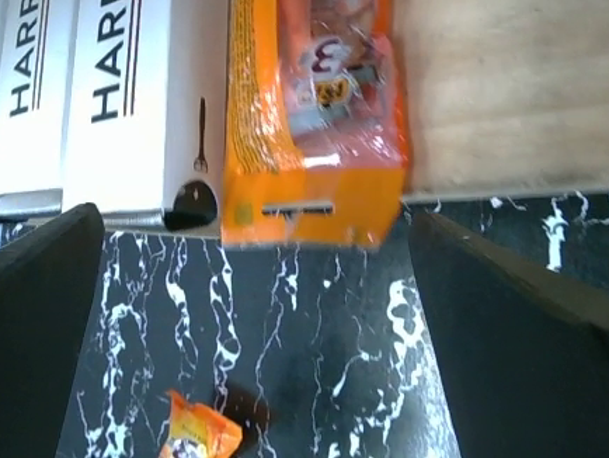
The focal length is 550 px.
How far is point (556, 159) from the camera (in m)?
0.146
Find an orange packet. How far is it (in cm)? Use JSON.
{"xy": [319, 34], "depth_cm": 17.2}
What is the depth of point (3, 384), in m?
0.094
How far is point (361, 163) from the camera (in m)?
0.169
